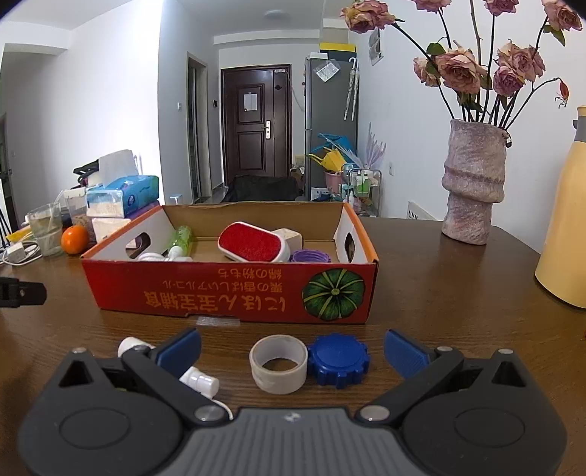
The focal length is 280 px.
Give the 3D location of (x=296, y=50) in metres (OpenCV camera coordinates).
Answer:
(0.061, -3.093, 3.887)

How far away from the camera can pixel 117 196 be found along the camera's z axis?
423 mm

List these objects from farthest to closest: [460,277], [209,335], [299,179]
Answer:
[299,179]
[460,277]
[209,335]

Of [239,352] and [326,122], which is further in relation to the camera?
[326,122]

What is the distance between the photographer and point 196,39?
2991 mm

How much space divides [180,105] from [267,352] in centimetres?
340.9

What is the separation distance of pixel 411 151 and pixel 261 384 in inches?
61.18

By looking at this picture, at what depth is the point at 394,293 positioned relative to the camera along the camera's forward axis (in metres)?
0.328

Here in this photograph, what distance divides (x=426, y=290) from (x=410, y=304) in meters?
0.048

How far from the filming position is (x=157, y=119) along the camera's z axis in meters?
2.369

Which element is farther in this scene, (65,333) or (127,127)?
(127,127)

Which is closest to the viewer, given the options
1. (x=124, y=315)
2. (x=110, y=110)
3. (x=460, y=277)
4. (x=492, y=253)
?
(x=124, y=315)

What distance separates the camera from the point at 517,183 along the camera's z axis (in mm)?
599

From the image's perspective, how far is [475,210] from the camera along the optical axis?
0.462 metres

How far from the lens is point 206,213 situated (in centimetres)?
47.1

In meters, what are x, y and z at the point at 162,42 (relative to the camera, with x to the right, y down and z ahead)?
(-1.315, -2.048, 2.137)

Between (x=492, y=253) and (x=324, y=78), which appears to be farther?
(x=324, y=78)

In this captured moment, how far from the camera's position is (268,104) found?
169.35 inches

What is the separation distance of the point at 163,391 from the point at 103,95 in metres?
3.324

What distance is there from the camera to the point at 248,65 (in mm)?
4013

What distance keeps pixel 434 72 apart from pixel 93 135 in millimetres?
3234

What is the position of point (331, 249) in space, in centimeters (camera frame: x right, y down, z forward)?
(6.2, 1.8, 44.7)

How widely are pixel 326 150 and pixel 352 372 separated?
8.836 ft
